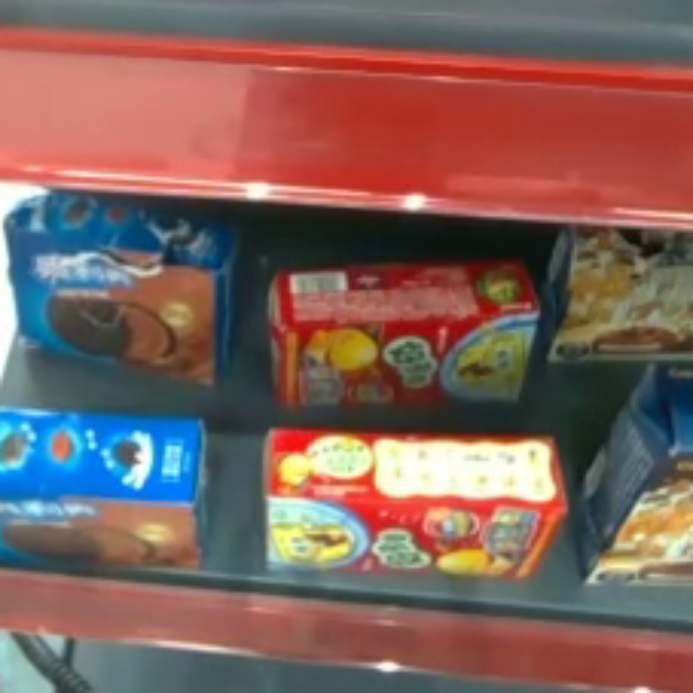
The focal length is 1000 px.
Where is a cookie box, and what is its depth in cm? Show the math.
Position in the image: (386, 502)
Edges: (269, 500), (561, 508)
Size in pixels = √((561 − 269)² + (508 − 500)²) = 292 px
Actual size ≈ 14.6 cm
Depth = focal length × actual size / size in pixels = 1000 × 14.6 / 292 = 50.0 cm
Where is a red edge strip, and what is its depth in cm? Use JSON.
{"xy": [102, 609], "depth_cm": 54.4}
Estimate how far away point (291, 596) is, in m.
0.529
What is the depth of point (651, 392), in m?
0.464
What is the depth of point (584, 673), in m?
0.554
